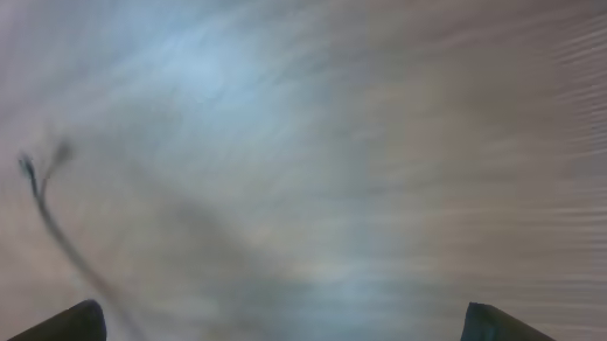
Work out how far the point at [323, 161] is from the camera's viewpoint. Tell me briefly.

Its depth is about 0.185m.

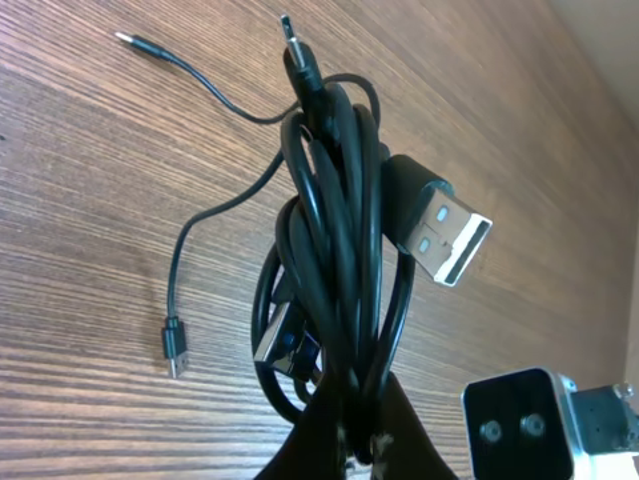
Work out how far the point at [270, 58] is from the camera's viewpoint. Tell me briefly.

Its depth is about 0.298m.

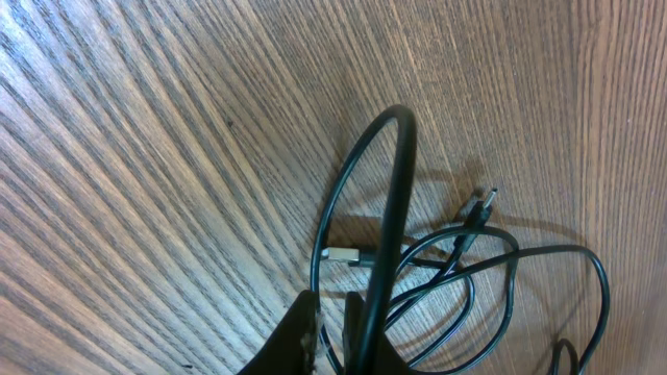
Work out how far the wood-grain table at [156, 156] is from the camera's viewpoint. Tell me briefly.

Its depth is about 0.105m.

